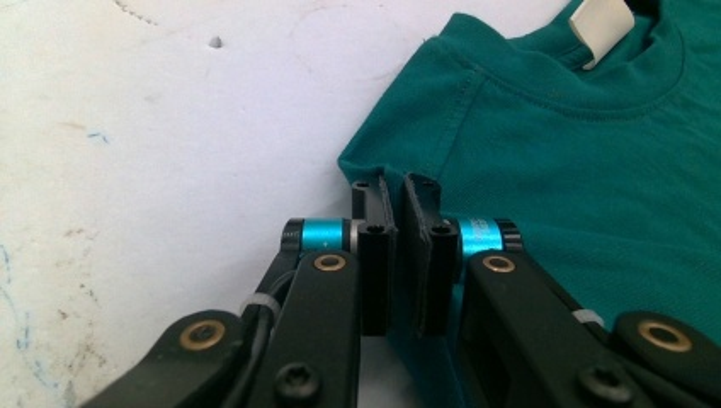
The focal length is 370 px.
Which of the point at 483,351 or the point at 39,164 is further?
the point at 39,164

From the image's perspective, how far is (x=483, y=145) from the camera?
0.386ft

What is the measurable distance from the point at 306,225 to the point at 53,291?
0.069m

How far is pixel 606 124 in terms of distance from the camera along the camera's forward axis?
13.3 centimetres

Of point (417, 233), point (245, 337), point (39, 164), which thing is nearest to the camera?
point (245, 337)

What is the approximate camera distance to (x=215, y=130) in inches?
4.86

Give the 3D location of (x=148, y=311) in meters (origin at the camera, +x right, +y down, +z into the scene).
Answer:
(-0.054, 0.028, 0.093)

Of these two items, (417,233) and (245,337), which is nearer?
(245,337)

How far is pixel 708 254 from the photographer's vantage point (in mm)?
103

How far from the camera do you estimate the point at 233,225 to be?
10.7 centimetres

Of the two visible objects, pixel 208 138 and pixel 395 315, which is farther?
pixel 208 138

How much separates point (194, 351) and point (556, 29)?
0.588 ft

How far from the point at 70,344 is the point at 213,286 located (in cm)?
3.4

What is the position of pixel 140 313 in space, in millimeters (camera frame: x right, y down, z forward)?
(-55, 28, 93)

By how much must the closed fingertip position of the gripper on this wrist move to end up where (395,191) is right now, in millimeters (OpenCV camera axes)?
(-1, -10, -11)

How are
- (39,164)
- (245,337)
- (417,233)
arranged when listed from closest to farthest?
(245,337) → (417,233) → (39,164)

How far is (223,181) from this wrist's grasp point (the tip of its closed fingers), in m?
0.054

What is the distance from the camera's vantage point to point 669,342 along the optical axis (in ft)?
0.185

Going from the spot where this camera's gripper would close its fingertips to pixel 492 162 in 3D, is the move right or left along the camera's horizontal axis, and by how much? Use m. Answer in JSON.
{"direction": "right", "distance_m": 0.030}

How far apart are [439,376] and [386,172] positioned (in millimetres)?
52

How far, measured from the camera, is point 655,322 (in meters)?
0.058

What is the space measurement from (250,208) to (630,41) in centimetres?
18.4

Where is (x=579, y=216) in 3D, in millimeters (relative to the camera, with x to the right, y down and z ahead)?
(65, 4, 107)

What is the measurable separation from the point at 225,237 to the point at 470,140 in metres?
0.081

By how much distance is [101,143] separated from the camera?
0.116m

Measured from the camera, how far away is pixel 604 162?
0.400ft

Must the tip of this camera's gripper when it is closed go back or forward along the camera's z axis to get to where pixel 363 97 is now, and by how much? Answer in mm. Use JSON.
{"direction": "forward", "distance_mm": 25}
